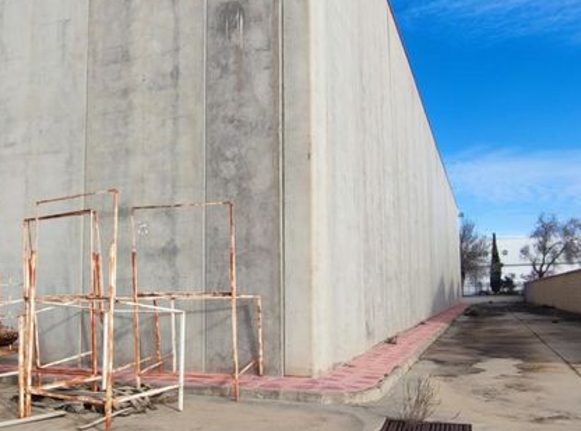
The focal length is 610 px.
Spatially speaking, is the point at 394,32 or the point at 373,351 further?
the point at 394,32

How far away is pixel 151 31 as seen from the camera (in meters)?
10.0

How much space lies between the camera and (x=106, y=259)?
33.3ft

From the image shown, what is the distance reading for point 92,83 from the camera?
1040 centimetres

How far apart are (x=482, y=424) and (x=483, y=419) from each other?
12.2 inches

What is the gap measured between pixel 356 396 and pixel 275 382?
1.17 meters

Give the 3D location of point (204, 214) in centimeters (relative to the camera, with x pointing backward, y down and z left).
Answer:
(-933, -1, 134)

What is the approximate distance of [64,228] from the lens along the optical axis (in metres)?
10.3

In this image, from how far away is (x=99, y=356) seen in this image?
990 centimetres

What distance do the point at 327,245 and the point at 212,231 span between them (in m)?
1.75

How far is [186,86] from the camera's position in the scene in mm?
9643

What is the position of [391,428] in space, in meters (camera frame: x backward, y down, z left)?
(-6.21, 2.14, -1.00)

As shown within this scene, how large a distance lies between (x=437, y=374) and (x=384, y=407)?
11.5 feet

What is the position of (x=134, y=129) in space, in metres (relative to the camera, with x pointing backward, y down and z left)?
(-9.93, -1.43, 2.60)

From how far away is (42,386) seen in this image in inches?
303

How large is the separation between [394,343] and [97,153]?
26.7 feet

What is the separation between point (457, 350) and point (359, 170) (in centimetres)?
564

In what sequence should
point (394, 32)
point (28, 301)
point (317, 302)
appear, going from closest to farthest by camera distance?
point (28, 301)
point (317, 302)
point (394, 32)

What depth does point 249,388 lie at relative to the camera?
7.80 m

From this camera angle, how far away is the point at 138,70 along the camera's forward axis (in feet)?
32.9

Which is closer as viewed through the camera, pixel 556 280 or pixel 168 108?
pixel 168 108

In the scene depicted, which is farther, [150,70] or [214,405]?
[150,70]

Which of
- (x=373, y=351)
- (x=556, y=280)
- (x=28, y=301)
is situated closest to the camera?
(x=28, y=301)
